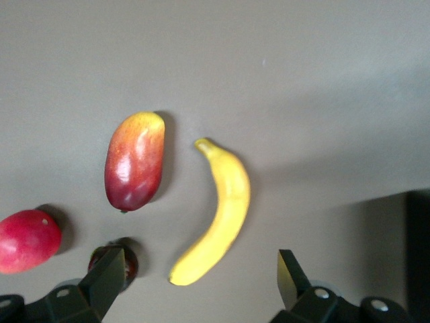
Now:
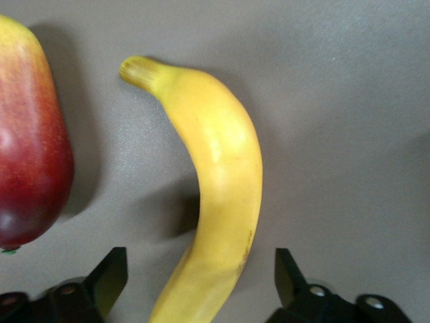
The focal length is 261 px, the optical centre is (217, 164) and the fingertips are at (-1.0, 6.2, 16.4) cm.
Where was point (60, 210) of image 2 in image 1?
[148, 200]
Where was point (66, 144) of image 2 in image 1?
[161, 170]
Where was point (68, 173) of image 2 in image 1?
[157, 185]
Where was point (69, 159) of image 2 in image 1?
[160, 177]
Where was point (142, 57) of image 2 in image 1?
[207, 140]
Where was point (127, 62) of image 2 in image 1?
[199, 141]
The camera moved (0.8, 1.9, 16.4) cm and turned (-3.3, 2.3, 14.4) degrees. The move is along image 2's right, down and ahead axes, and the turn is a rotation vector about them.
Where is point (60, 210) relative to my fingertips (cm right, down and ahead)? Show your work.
Match in image 1: (148, 200)
Lens distortion: small
With the camera's turn undone = (148, 200) rotated by (3.3, -2.3, -14.4) degrees = (147, 203)
Shift in x = 147 - 60 = 87 px
Pixels from centre = 147 - 217 = -70 px
Depth = (focal length × move right - pixels from centre × move ahead) / shift = (261 × 0.8 - (-70) × 16.4) / 87 = (208.8 - (-1148)) / 87 = 1356.8 / 87 = 15.6 cm
Right of the camera = (x - centre x) × depth / focal length = (60 - 217) × 15.6 / 261 = -9.4 cm
Down from the camera = (y - centre y) × depth / focal length = (210 - 164) × 15.6 / 261 = 2.7 cm
From the fingertips = (right, down, depth) - fingertips = (-9.4, 2.7, 15.6) - (-1.0, 6.2, 16.4) = (-8.4, -3.5, -0.8) cm
Is that point where the fingertips would close? no
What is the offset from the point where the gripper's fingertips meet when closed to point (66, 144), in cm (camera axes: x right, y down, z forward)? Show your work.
Match in image 1: (161, 170)
Lens distortion: small
With the camera's turn undone = (161, 170) rotated by (3.3, -2.3, -14.4) degrees = (152, 170)
Shift in x = 152 - 66 = 86 px
Pixels from centre = 152 - 217 = -65 px
Depth = (focal length × move right - pixels from centre × move ahead) / shift = (261 × 0.8 - (-65) × 16.4) / 86 = (208.8 - (-1066)) / 86 = 1274.8 / 86 = 14.8 cm
Right of the camera = (x - centre x) × depth / focal length = (66 - 217) × 14.8 / 261 = -8.6 cm
Down from the camera = (y - centre y) × depth / focal length = (144 - 164) × 14.8 / 261 = -1.1 cm
From the fingertips = (right, down, depth) - fingertips = (-8.6, -1.1, 14.8) - (-1.0, 6.2, 16.4) = (-7.6, -7.3, -1.6) cm
Is that point where the fingertips would close? no
